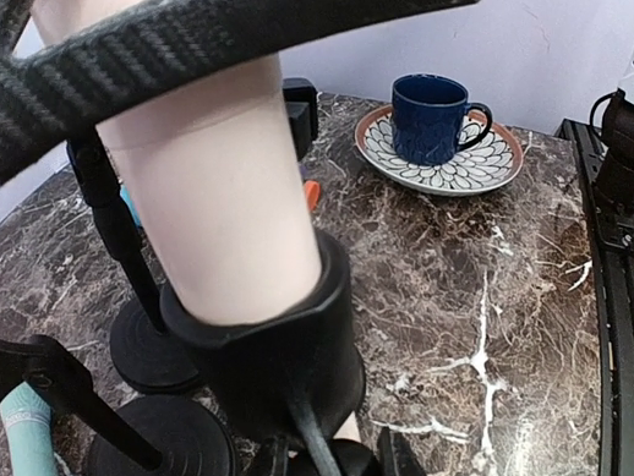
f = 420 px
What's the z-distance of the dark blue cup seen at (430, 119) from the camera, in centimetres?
approximately 43.8 centimetres
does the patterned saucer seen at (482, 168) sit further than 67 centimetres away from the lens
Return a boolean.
false
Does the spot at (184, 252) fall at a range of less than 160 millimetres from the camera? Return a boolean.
true
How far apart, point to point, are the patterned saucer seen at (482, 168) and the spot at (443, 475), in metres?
approximately 0.358 metres
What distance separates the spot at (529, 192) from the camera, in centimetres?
approximately 46.1 centimetres
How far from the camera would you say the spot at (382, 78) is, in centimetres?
approximately 68.1 centimetres
